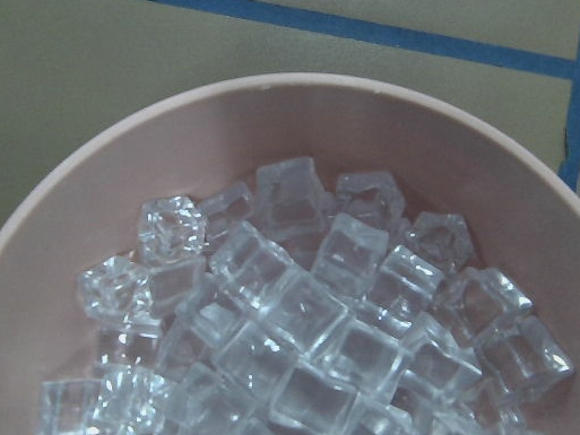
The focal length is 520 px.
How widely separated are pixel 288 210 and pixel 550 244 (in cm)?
8.7

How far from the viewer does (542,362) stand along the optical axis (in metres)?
0.18

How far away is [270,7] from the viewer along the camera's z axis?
0.26m

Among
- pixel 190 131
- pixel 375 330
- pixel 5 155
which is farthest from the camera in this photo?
pixel 5 155

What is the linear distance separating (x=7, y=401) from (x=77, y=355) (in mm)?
30

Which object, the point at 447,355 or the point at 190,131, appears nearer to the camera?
the point at 190,131

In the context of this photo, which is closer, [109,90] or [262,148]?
[262,148]

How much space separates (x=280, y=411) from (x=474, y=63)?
183 millimetres

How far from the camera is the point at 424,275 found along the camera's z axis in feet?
0.62

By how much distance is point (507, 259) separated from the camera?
0.609ft

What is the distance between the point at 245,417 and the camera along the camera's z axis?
17.7 centimetres

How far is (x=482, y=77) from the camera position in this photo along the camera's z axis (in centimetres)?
25.2

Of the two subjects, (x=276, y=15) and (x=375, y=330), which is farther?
(x=276, y=15)

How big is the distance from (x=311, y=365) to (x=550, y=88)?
0.581ft

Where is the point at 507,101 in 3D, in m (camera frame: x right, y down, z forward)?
(0.103, -0.055, 0.250)

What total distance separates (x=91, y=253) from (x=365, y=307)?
0.10 m

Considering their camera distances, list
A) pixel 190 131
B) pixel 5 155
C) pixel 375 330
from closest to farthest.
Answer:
pixel 190 131
pixel 375 330
pixel 5 155

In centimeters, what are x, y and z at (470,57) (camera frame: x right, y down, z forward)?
(8.6, -7.7, 25.3)

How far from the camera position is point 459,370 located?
0.18 m

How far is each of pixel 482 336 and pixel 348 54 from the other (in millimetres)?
143

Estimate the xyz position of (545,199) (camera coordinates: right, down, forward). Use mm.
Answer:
(74, -5, 152)

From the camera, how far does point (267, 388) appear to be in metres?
0.18

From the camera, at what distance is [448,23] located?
0.26m
